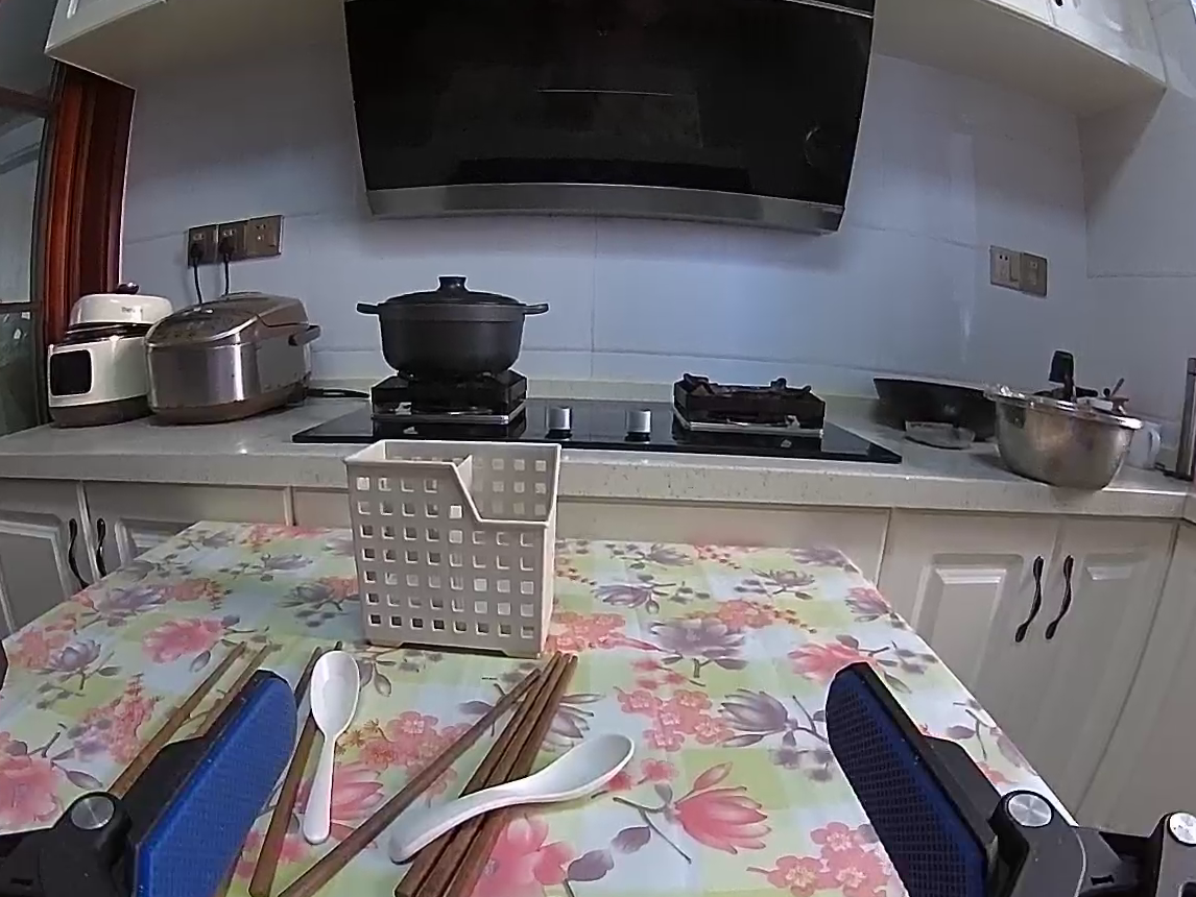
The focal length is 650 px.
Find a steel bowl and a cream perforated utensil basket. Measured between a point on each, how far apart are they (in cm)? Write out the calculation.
Steel bowl: at (1071, 444), depth: about 64.7 cm
Cream perforated utensil basket: at (451, 525), depth: about 44.7 cm
Difference in the image plane: about 74.5 cm
Depth difference = 64.7 - 44.7 = 20.0 cm
Distance = sqrt(difference in the image plane^2 + depth difference^2) = sqrt(74.5^2 + 20.0^2) = 77.1 cm
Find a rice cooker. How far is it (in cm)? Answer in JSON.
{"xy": [97, 369], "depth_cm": 94.8}
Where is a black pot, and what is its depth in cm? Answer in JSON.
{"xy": [451, 332], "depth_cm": 90.5}
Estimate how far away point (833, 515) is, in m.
0.718
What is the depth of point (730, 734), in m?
0.379
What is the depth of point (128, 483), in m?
0.767
